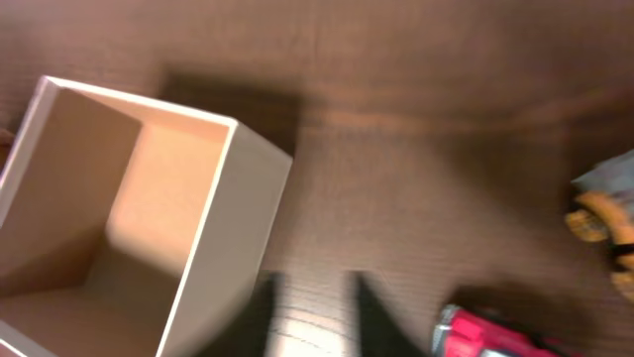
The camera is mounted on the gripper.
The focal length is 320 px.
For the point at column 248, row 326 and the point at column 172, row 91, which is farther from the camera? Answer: the point at column 172, row 91
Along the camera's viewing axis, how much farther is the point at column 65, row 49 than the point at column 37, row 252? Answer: 14.6 cm
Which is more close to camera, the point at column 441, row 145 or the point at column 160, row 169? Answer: the point at column 441, row 145
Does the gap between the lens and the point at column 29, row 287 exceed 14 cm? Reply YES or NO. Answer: YES
